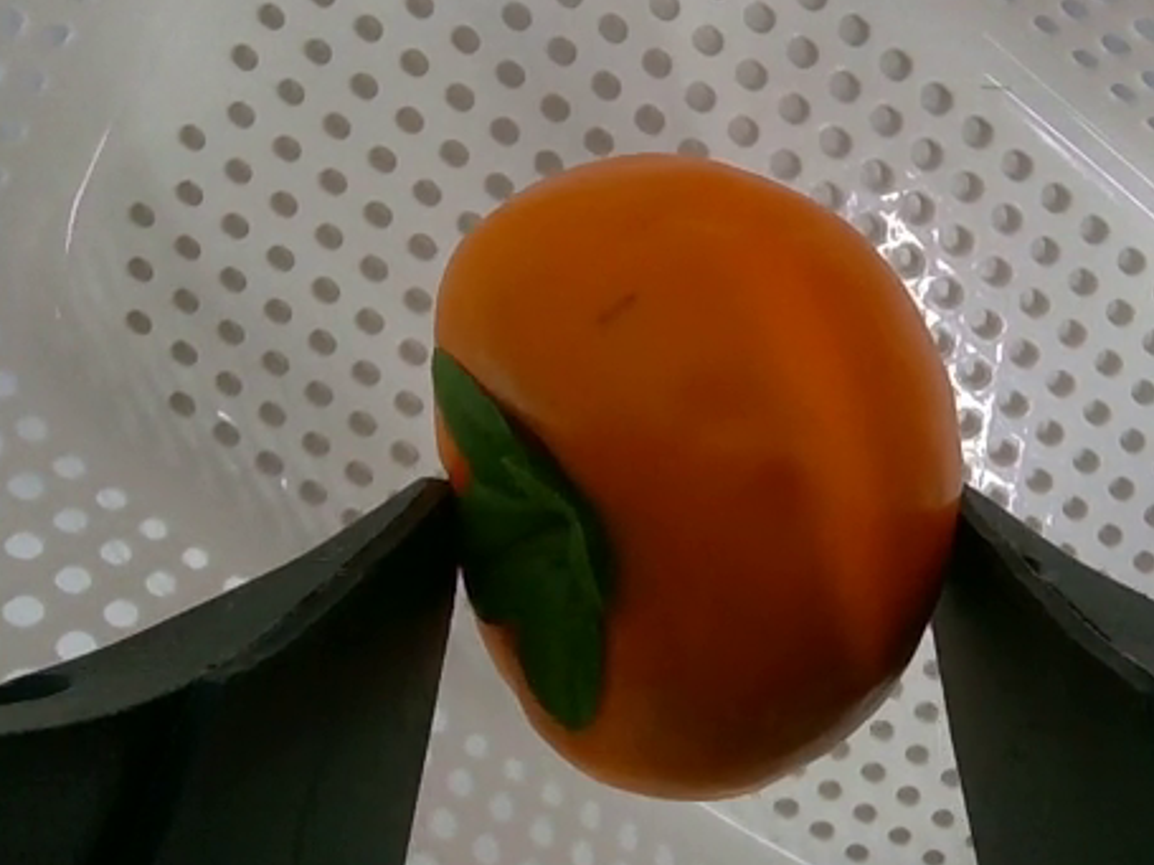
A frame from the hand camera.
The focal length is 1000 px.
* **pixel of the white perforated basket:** (1124,229)
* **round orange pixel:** (719,432)
